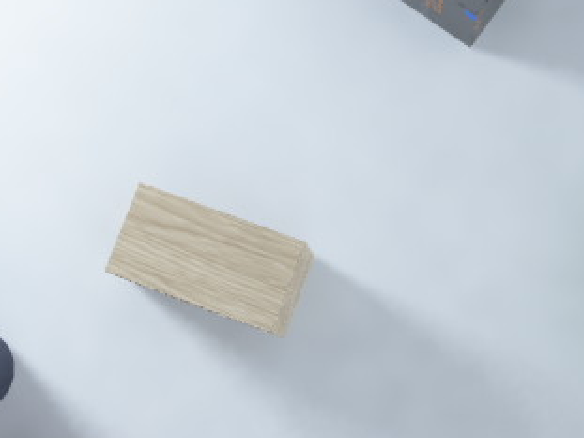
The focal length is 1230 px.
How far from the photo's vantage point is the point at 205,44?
2.475 feet

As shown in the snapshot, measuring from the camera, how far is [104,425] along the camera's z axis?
2.389 ft

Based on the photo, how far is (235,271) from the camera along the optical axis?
26.16 inches

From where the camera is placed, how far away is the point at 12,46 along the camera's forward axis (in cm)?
76.5

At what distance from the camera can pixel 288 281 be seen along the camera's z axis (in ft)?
2.170

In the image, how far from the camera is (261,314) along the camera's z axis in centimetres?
66.0
